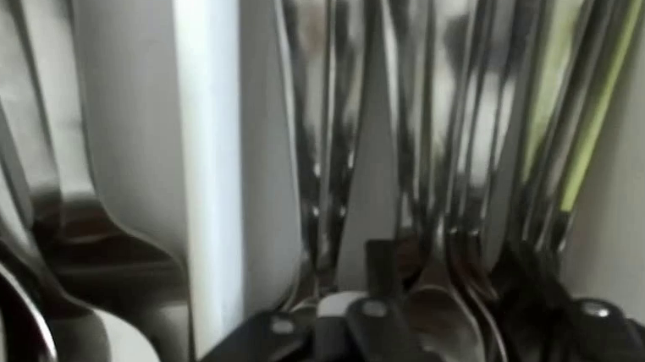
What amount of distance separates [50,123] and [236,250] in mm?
52

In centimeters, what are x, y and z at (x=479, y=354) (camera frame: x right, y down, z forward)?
(4.6, 5.1, 17.8)

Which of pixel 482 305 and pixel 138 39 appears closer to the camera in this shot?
pixel 138 39

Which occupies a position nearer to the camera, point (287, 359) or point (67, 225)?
point (287, 359)

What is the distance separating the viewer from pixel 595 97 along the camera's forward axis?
0.165 metres

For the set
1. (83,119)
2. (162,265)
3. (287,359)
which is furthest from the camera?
(162,265)

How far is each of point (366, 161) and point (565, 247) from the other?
0.066m

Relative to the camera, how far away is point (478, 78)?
0.162m

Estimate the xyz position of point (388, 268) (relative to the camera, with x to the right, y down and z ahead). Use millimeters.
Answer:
(16, 21, 146)

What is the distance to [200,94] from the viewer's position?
0.125m

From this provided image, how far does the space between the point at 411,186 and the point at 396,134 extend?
0.015 m

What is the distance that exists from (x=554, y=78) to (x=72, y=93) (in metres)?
0.120

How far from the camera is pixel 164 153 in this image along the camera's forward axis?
0.542 feet

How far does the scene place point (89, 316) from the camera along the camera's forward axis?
16.7 centimetres

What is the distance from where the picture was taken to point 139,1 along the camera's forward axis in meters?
0.151

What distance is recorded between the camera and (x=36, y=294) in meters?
0.160

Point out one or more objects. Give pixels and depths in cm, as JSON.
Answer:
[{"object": "lime-green handle", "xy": [602, 98], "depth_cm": 16.4}, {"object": "white divider", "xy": [211, 117], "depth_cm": 12.7}, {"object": "spoon bowl", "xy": [443, 329], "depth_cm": 17.5}]

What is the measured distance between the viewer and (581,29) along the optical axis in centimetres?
15.7
